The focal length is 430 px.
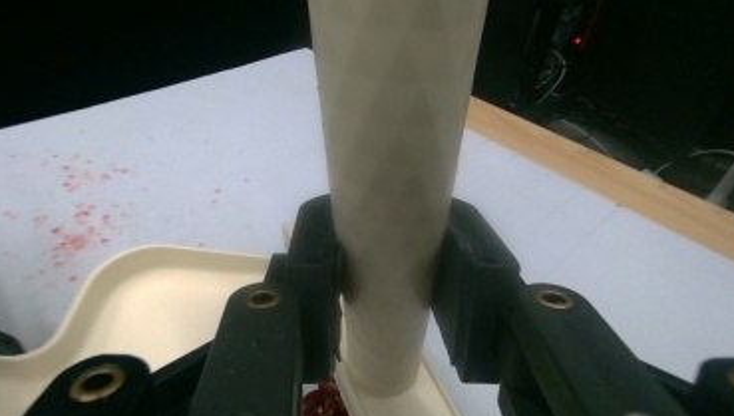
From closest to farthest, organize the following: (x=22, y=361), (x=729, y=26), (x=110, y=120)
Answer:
1. (x=22, y=361)
2. (x=110, y=120)
3. (x=729, y=26)

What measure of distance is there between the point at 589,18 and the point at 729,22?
0.473 meters

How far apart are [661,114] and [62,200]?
5.783 feet

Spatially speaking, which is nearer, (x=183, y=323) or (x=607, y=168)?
(x=183, y=323)

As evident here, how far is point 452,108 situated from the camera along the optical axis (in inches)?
2.62

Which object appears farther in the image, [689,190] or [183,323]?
[689,190]

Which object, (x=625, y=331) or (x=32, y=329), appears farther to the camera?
(x=625, y=331)

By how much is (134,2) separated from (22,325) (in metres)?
0.676

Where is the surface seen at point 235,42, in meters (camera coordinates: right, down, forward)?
(-0.278, -0.349, 0.910)

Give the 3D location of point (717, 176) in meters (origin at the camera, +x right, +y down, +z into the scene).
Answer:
(1.084, -0.098, 1.381)

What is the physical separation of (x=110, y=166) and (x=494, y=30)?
1.252m

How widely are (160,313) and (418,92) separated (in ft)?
0.710

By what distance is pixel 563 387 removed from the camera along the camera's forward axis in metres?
0.054

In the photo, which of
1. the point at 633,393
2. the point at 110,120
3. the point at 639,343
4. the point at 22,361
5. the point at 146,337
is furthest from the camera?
the point at 110,120

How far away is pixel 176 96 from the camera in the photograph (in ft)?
1.397

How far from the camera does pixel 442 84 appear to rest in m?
0.063

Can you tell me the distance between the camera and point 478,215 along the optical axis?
0.308 ft

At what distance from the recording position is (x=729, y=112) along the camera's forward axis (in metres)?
1.334

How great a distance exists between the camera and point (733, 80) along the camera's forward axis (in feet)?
4.280

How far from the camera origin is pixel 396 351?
107mm

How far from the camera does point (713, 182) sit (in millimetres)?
1384

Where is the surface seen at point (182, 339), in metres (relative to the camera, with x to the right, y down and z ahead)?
(-0.096, 0.068, 0.219)
